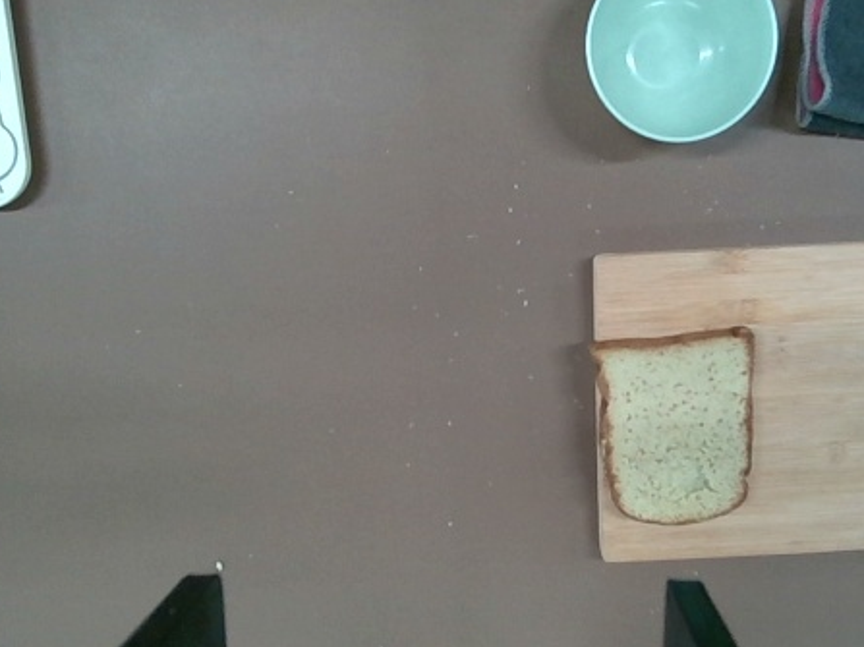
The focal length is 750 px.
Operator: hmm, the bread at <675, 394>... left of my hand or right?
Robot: Right
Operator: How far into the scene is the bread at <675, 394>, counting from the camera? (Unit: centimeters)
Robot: Approximately 52.9 cm
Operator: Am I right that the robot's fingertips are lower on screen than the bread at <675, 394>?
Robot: Yes
